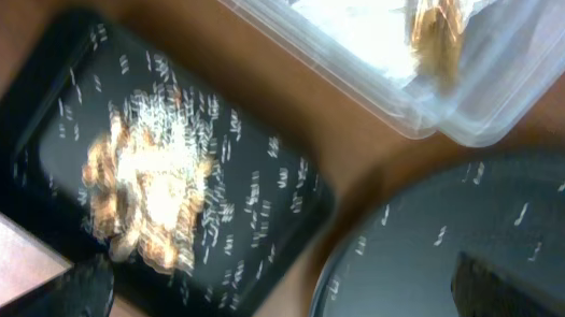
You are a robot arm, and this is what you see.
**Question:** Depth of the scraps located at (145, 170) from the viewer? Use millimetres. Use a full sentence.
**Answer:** From the lens, the scraps located at (145, 170) is about 310 mm away.

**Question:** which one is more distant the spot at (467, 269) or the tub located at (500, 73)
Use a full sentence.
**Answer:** Comparing how far the spot at (467, 269) and the tub located at (500, 73) are from the camera, the farther is the tub located at (500, 73).

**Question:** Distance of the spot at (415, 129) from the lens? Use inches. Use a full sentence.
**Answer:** Looking through the camera, the spot at (415, 129) is about 12.0 in away.

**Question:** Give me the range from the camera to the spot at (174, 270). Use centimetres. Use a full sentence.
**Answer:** Relative to the camera, the spot at (174, 270) sits at a depth of 32.6 cm.

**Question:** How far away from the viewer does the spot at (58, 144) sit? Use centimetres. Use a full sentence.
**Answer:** In camera coordinates, the spot at (58, 144) has a depth of 31.7 cm.

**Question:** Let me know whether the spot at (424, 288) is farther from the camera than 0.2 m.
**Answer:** yes

